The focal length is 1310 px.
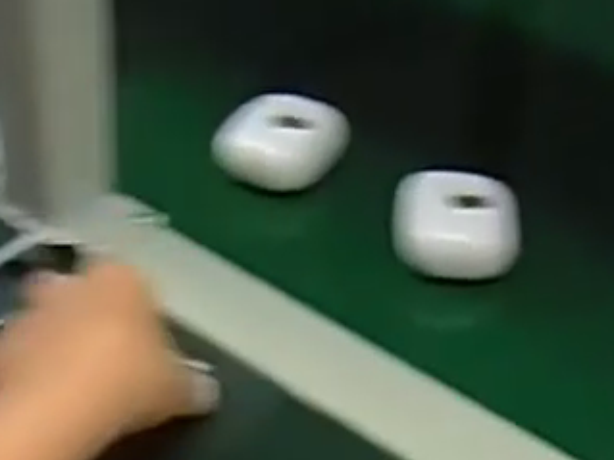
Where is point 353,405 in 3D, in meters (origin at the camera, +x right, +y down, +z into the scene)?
(0.017, 0.066, 0.498)

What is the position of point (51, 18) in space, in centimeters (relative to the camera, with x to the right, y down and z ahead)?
(-10.4, -8.6, 52.1)

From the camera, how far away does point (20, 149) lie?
0.558 meters

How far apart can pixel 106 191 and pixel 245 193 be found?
7.1cm

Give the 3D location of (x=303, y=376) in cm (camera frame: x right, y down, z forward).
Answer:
(-0.2, 5.6, 50.6)

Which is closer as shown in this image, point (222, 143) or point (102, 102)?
point (102, 102)

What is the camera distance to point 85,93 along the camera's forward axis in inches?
21.78

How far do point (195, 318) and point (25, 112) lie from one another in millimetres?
114

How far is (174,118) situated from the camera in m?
0.653

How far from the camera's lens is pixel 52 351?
1.296 feet

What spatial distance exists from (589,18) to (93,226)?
1.354 feet

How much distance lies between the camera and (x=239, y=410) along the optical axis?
487mm

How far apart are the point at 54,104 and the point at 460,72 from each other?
51.6cm

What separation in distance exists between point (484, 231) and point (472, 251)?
10mm

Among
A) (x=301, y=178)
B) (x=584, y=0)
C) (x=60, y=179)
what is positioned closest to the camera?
(x=60, y=179)

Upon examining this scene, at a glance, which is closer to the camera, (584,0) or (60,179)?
(60,179)

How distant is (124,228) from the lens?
57.6cm

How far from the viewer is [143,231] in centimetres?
57.0

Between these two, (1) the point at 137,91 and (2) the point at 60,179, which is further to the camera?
(1) the point at 137,91

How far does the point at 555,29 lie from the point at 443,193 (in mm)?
333

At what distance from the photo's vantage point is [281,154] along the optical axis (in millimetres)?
617

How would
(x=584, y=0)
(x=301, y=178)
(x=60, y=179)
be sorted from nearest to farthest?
1. (x=60, y=179)
2. (x=301, y=178)
3. (x=584, y=0)

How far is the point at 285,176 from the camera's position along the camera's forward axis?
0.620 metres
